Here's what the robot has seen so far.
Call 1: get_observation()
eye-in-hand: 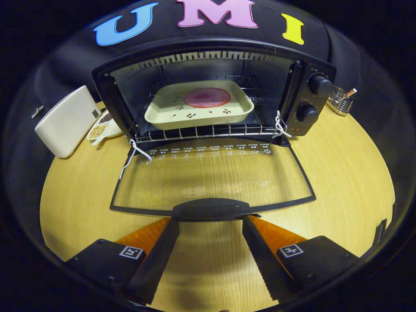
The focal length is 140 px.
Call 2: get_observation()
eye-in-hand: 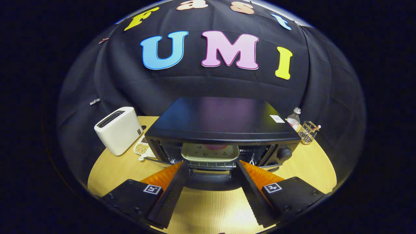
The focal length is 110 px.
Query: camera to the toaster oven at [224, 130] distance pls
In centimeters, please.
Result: 18.8 centimetres.
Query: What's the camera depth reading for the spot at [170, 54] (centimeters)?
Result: 48.5 centimetres.
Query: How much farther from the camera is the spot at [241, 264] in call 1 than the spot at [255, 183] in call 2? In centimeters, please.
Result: 4.3 centimetres.
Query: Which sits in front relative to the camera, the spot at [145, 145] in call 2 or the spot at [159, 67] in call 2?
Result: The spot at [145, 145] in call 2.
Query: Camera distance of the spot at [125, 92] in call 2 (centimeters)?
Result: 57.1 centimetres.
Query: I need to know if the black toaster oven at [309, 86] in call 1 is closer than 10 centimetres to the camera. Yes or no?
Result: No.
